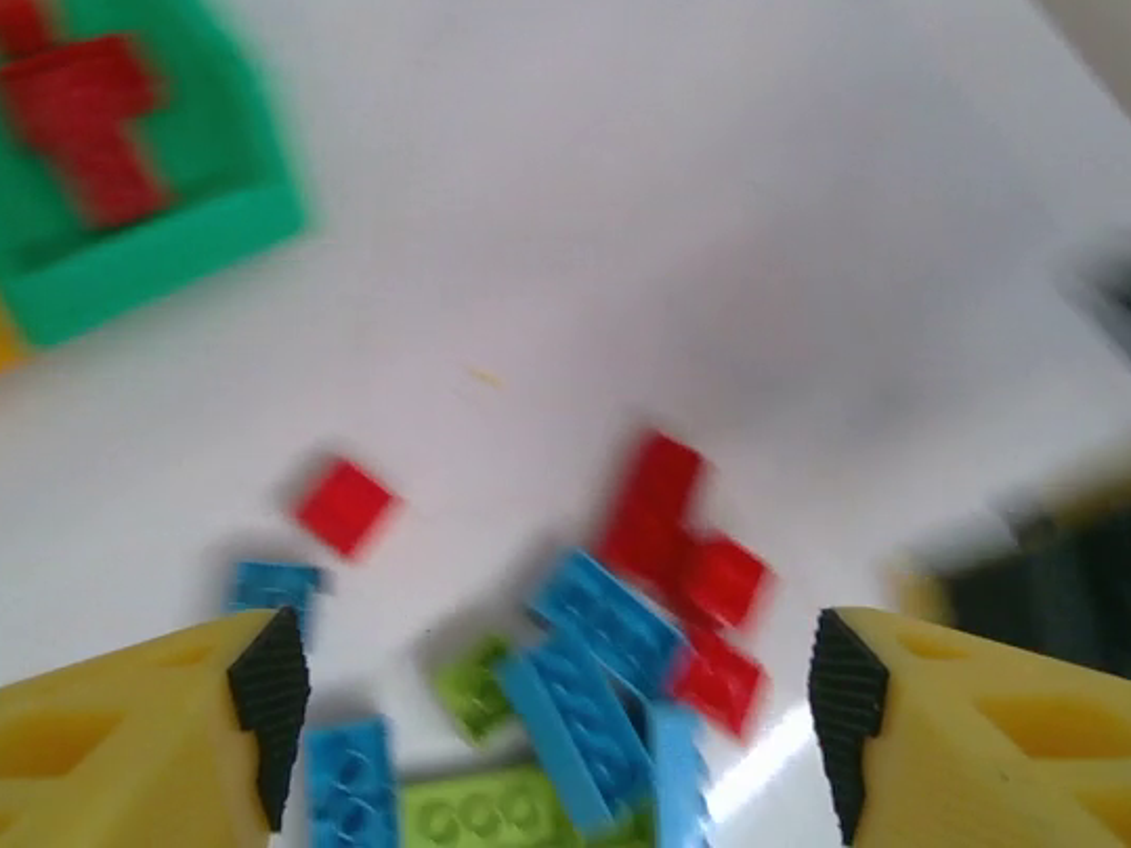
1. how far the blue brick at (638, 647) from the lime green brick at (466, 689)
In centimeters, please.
Close to 7.5 cm.
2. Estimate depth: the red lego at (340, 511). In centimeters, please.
It's roughly 33.1 cm from the lens.
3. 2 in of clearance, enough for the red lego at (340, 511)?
yes
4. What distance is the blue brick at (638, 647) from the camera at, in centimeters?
Roughly 34.3 cm from the viewpoint.
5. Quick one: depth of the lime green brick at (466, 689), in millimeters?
About 317 mm from the camera.
